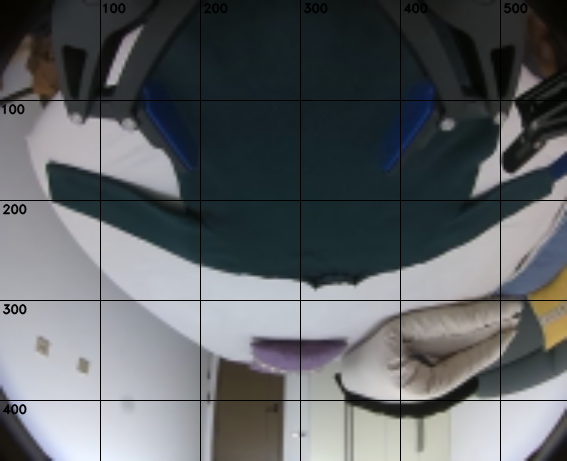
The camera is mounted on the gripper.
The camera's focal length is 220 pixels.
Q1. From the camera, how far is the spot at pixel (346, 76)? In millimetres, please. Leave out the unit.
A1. 184

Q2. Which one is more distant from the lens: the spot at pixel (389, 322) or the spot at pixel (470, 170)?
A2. spot at pixel (389, 322)

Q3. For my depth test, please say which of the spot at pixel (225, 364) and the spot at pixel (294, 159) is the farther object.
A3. spot at pixel (225, 364)

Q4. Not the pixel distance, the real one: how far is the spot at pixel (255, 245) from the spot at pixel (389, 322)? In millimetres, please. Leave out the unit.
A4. 607

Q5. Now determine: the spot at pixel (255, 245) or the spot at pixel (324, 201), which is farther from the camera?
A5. spot at pixel (255, 245)

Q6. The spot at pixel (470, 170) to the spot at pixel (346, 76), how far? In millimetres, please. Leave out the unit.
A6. 256

